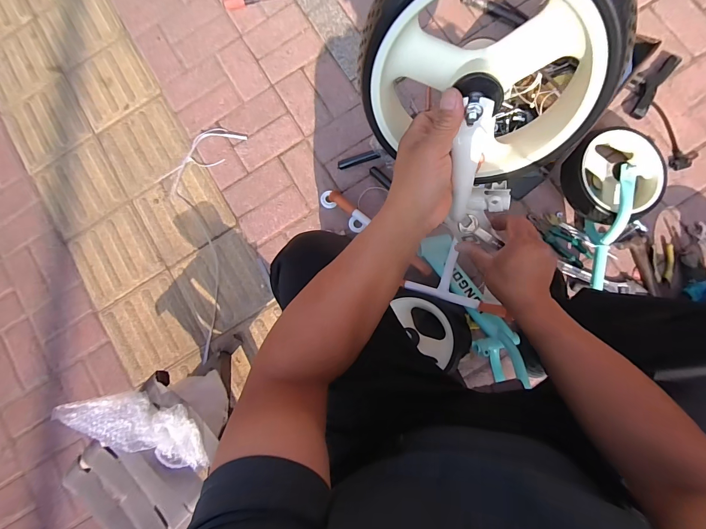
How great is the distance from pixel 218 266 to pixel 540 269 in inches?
31.41

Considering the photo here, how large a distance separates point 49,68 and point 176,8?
435 mm

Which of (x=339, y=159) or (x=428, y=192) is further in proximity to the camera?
(x=339, y=159)

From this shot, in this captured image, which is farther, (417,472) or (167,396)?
(167,396)

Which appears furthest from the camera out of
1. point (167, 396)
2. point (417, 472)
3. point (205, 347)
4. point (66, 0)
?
point (66, 0)

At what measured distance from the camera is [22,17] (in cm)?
103.2

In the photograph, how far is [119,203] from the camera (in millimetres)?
959

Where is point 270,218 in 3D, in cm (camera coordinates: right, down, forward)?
(-23.7, -13.2, 93.7)

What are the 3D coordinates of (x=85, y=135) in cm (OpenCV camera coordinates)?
(-79.7, -38.6, 97.4)

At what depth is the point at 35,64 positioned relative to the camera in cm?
101.0

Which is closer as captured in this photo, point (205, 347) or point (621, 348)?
point (621, 348)

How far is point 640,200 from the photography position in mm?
815

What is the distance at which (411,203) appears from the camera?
0.314 meters

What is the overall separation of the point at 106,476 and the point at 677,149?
150.4cm

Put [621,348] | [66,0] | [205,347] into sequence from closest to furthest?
[621,348], [205,347], [66,0]

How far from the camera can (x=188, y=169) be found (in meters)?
0.956

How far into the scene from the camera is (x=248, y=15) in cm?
98.6

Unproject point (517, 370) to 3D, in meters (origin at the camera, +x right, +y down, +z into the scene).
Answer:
(0.363, 0.234, 0.721)

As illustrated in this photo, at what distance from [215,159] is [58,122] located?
488 mm

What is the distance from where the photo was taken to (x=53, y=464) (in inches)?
35.69

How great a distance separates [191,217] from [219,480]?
830mm

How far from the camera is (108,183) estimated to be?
96.6 centimetres

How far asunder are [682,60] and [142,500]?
1.623 m
